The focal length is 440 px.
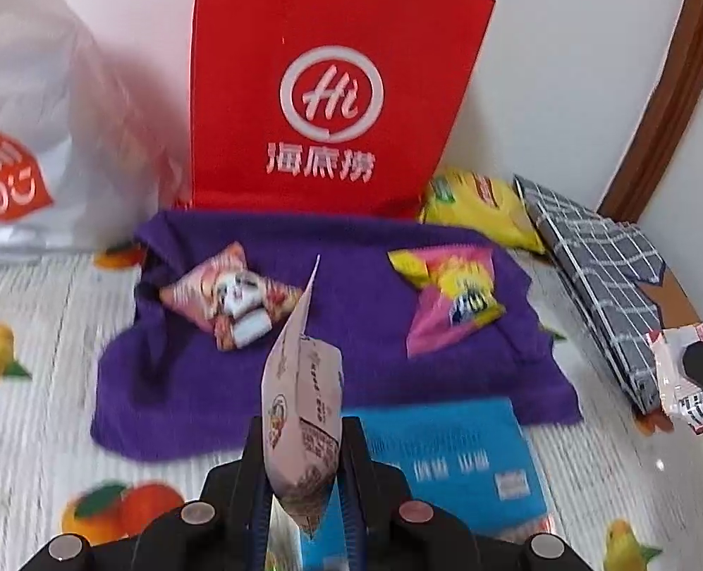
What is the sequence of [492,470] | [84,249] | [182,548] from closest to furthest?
[182,548]
[492,470]
[84,249]

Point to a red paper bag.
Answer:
(332,91)

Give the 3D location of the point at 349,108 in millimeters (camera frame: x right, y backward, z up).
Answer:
(1, -343, 148)

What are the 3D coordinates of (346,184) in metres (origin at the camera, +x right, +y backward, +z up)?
(-0.003, -0.396, 0.094)

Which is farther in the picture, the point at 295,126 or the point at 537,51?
the point at 537,51

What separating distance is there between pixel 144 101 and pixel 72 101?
16.2 cm

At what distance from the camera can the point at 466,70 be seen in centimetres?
32.9

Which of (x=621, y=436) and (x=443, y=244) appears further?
(x=443, y=244)

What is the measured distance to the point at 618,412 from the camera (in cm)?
36.5

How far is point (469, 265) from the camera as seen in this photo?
355 millimetres

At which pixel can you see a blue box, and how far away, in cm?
(459, 464), 22.9 cm

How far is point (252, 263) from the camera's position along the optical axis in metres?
0.387

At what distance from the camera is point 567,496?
11.45 inches

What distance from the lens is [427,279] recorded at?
0.361m

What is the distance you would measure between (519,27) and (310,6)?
0.316 meters

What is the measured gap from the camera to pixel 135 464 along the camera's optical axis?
0.236m

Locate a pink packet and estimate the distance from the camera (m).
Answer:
(233, 303), 0.288 m

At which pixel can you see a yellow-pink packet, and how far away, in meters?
(451, 289), 0.342 meters

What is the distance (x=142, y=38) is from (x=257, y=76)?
0.533 ft

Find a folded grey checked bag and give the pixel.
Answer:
[592, 266]

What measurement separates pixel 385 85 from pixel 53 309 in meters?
0.335

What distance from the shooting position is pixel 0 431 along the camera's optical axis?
217mm

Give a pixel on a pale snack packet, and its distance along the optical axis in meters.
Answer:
[304, 394], 0.101 meters
